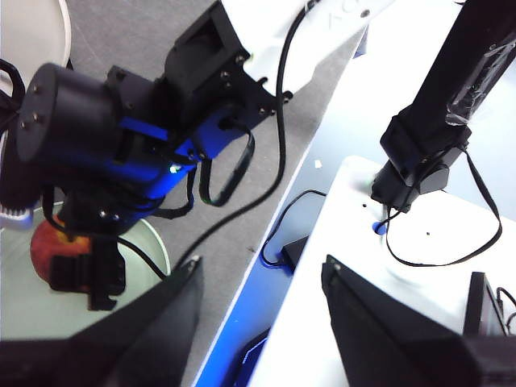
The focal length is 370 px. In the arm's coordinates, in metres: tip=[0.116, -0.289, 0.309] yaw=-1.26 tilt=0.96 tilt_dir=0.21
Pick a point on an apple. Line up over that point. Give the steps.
Apple: pixel (51, 246)
Going straight down, the gripper lands: below the picture
Offset right in the picture ≈ -0.162 m
Offset up in the picture ≈ 0.099 m
Picture right, in the arm's axes = (cos(yaw), sin(yaw)) = (cos(-1.26), sin(-1.26)) = (0.306, -0.952)
Picture up, in the arm's axes = (-sin(yaw), cos(yaw)) = (0.952, 0.306)
Move = offset right × picture right + offset up × picture up = -0.162 × (0.306, -0.952) + 0.099 × (0.952, 0.306) = (0.045, 0.185) m
Target = tip + move = (0.116, -0.289) + (0.045, 0.185) = (0.161, -0.104) m
Distance to move = √(0.045² + 0.185²) = 0.190 m
Already lined up (within 0.02 m)? 0.190 ≥ 0.02, so no
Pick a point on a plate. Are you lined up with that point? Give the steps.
Plate: pixel (154, 251)
Going straight down, the gripper lands: below the picture
Offset right in the picture ≈ -0.091 m
Offset up in the picture ≈ 0.144 m
Picture right, in the arm's axes = (cos(yaw), sin(yaw)) = (cos(-1.26), sin(-1.26)) = (0.306, -0.952)
Picture up, in the arm's axes = (-sin(yaw), cos(yaw)) = (0.952, 0.306)
Move = offset right × picture right + offset up × picture up = -0.091 × (0.306, -0.952) + 0.144 × (0.952, 0.306) = (0.109, 0.131) m
Target = tip + move = (0.116, -0.289) + (0.109, 0.131) = (0.225, -0.158) m
Distance to move = √(0.109² + 0.131²) = 0.170 m
Lined up (within 0.02 m)? 0.170 ≥ 0.02, so no
